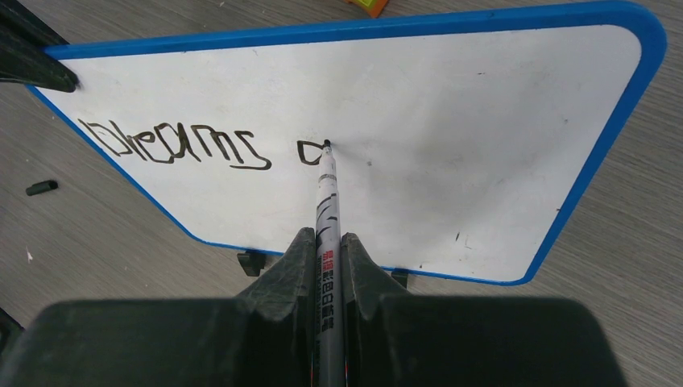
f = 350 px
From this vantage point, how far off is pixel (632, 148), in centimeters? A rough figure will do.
The depth is 25 centimeters.

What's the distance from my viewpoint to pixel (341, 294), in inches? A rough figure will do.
Approximately 4 inches.

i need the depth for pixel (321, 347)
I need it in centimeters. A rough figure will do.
Pixel (321, 347) sits about 9 centimeters away.

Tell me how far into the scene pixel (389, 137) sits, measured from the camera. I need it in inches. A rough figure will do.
Close to 6 inches.

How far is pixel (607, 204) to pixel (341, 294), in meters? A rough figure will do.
Roughly 0.26 meters.

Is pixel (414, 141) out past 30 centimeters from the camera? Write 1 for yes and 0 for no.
0

